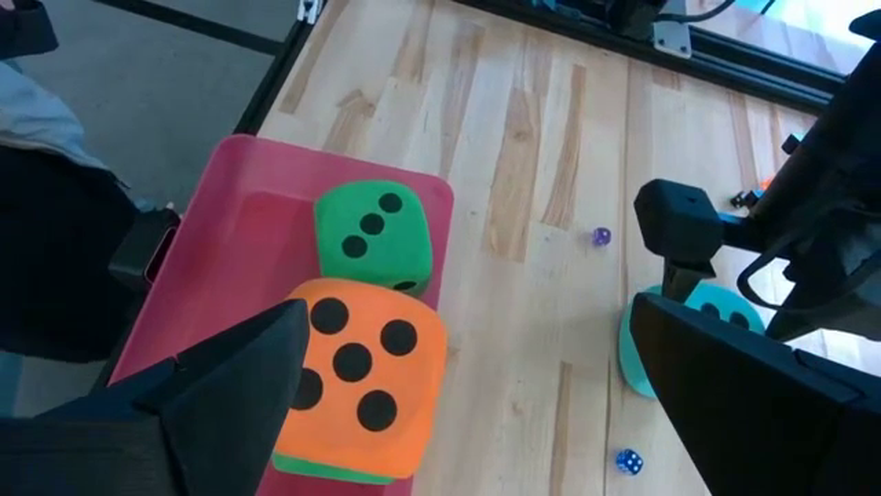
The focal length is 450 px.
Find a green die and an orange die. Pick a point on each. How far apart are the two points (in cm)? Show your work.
Green die: at (372, 222), depth ≈ 31.3 cm
Orange die: at (355, 427), depth ≈ 18.6 cm
Offset in the image plane ≈ 9.3 cm
Depth offset = 31.3 - 18.6 = 12.7 cm
Total distance = √(offset in the image plane² + depth offset²) = √(9.3² + 12.7²) = 15.7 cm
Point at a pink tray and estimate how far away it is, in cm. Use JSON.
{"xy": [242, 254], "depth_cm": 37.1}
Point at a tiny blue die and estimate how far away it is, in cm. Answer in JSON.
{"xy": [628, 460], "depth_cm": 34.9}
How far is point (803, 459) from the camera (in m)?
0.06
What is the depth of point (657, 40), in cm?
55.4
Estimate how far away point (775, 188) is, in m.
0.27
